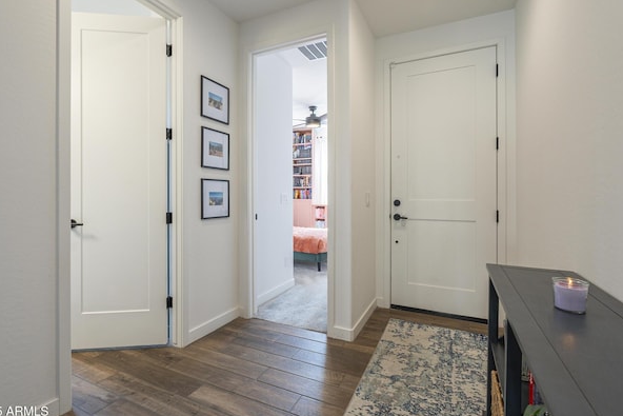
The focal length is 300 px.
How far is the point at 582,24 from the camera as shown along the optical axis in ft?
3.87

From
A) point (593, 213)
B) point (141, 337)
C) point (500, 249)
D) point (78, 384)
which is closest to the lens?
point (593, 213)

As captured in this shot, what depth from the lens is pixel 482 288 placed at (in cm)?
264

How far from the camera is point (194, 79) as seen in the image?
2241 mm

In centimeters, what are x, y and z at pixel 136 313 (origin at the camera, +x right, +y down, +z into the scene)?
(-127, 76, 214)

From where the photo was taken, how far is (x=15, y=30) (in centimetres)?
130

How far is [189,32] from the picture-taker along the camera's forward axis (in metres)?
2.20

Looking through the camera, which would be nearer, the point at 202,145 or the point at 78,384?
the point at 78,384

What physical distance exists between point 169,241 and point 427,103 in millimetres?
2547

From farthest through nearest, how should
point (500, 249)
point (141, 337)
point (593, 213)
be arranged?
point (500, 249) → point (141, 337) → point (593, 213)

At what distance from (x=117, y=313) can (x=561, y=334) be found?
97.4 inches

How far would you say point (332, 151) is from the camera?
92.3 inches

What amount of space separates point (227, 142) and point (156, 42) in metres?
0.86

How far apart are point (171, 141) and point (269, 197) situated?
128 centimetres

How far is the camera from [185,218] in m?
2.18

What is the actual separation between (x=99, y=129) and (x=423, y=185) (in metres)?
2.69

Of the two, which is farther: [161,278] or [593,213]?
[161,278]

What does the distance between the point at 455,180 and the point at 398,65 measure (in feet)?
4.07

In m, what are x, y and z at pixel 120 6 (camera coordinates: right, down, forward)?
(-1.65, -1.74, 2.54)

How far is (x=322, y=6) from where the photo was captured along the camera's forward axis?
7.65 ft

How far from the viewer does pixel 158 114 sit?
213 cm

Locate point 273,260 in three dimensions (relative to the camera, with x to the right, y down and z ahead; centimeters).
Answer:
(-43, 58, 329)

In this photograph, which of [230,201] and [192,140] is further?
[230,201]
